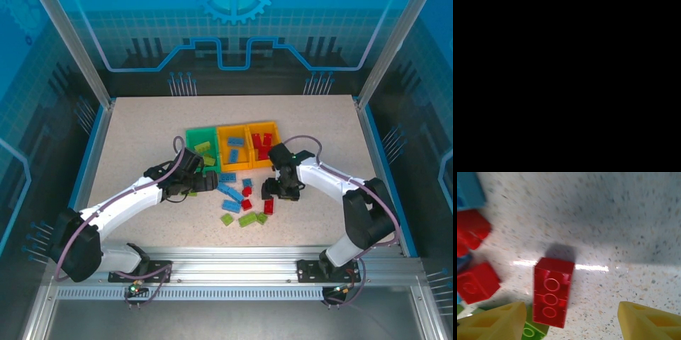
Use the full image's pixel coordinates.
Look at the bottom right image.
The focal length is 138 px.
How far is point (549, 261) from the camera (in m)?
0.124
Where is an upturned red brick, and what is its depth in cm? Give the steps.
Pixel: (552, 291)
Edges: (533, 289), (569, 295)
Size in pixels = sqrt((569 - 533)^2 + (295 - 289)^2) = 36 px
True size: about 3.2 cm
Distance = focal length * true size / size in pixels = 138 * 3.2 / 36 = 12.3 cm
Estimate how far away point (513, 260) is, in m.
0.137
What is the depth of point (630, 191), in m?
0.097
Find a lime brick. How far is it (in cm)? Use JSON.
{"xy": [532, 331], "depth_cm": 14.4}
